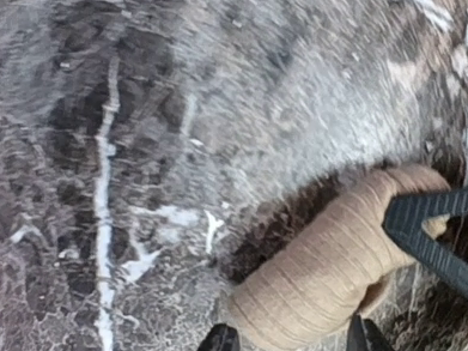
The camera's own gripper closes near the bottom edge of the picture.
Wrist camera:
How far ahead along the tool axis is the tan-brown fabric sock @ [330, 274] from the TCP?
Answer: 1.8 in.
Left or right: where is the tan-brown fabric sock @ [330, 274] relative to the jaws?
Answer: Right.
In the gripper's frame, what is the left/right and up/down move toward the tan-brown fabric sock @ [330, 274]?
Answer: Right: 0.6 in, down: 0.8 in.
